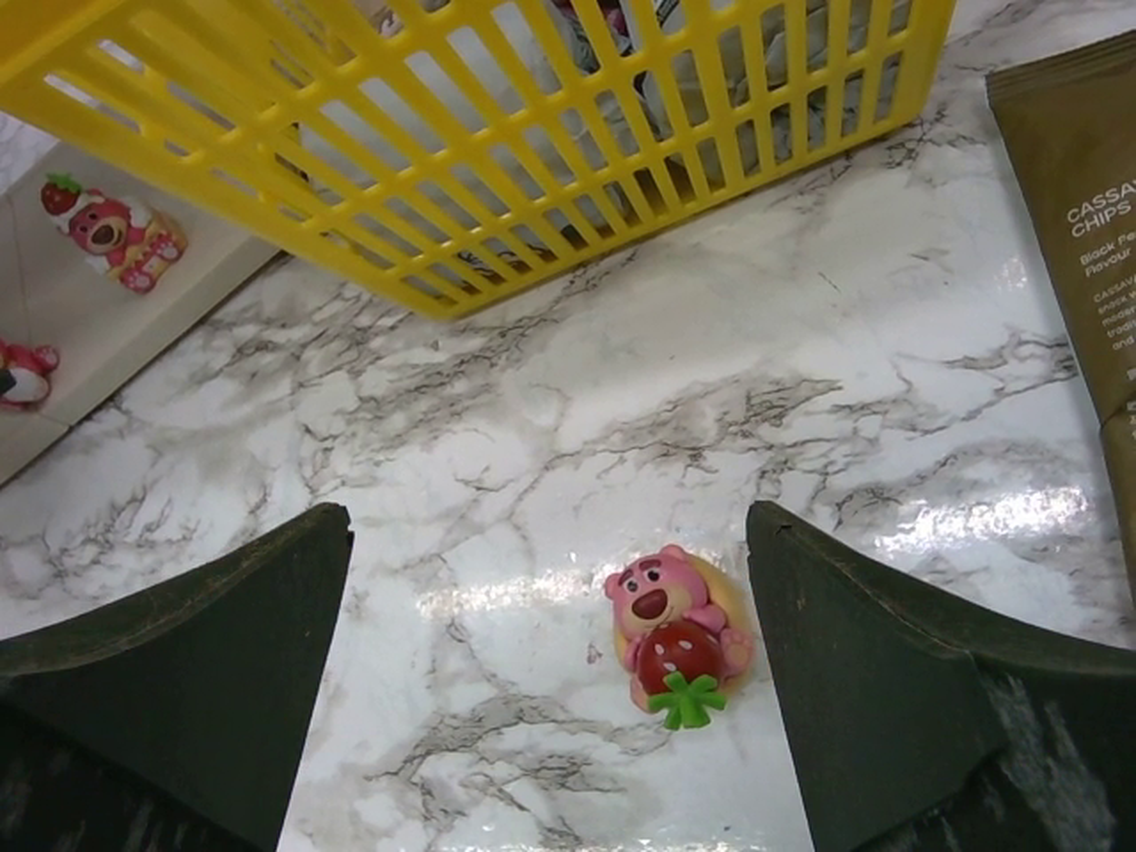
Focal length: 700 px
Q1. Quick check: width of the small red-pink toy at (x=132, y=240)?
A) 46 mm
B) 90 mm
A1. A) 46 mm

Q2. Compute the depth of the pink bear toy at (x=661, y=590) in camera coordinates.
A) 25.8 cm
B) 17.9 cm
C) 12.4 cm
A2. A) 25.8 cm

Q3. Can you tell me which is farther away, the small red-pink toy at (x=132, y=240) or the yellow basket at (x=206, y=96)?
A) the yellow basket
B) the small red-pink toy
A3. B) the small red-pink toy

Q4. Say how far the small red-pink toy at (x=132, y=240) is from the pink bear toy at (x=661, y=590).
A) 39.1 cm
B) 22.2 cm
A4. A) 39.1 cm

